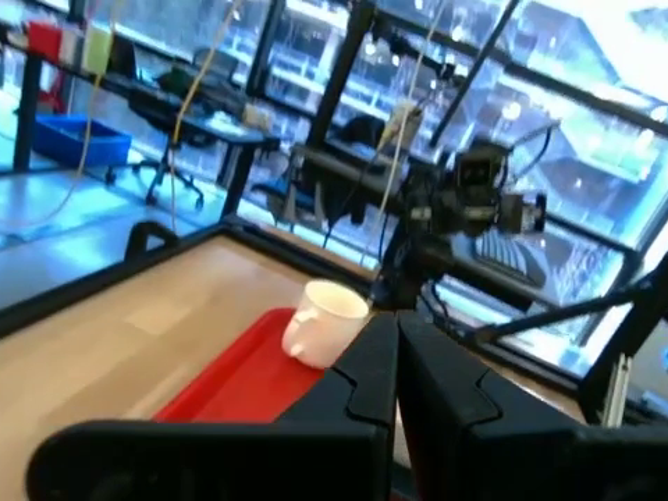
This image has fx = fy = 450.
### From the camera, how far is pixel (134, 22)? Answer in meters. A rough figure will do.
3.4

### Pixel (585, 171) and pixel (380, 380): distance? Answer in meters. A rough figure will do.
3.8

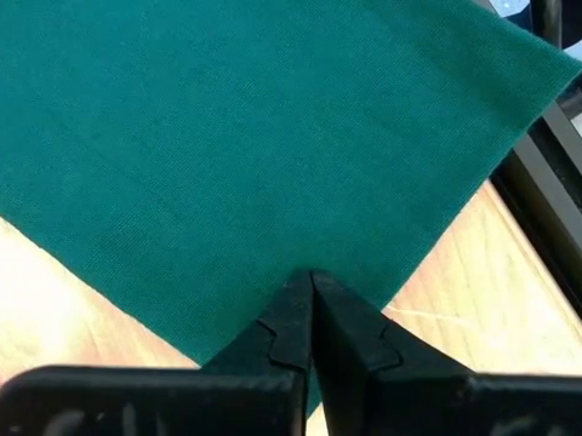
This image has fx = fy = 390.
### From the camera, how far is pixel (331, 125)? Answer in meters. A rough figure will do.
0.1

